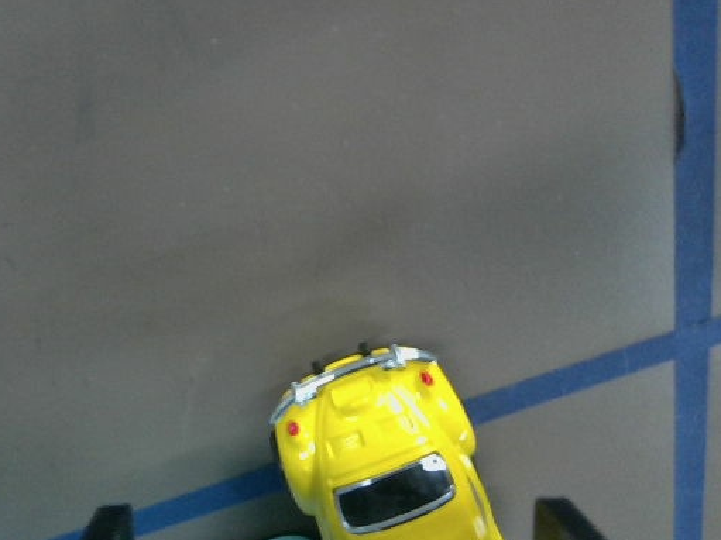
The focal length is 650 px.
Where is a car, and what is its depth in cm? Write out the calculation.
Location: (373, 434)
Opposite edges: (318, 522), (475, 467)
Span in the image = sqrt((475 - 318)^2 + (522 - 467)^2) = 166 px
True span: about 4.0 cm
Distance from the camera = focal length * true span / span in the image = 650 * 4.0 / 166 = 15.7 cm
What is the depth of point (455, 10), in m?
0.129
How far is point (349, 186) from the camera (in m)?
0.143
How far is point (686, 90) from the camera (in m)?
0.142
